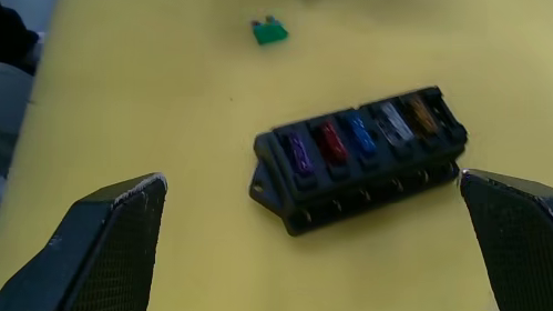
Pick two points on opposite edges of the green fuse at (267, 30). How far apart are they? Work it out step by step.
Real size: about 1.7 cm
Edges: (255, 35), (282, 25)
Apparent size = sqrt((282 - 255)^2 + (35 - 25)^2) = 29 px
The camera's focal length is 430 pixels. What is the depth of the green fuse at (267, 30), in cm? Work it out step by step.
Distance = focal length * real size / apparent size = 430 * 1.7 / 29 = 25.2 cm
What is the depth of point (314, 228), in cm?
18.7
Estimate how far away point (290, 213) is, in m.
0.18
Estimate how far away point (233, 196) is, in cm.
20.2
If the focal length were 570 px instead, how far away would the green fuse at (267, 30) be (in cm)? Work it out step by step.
Distance = focal length * real size / apparent size = 570 * 1.7 / 29 = 33.4 cm
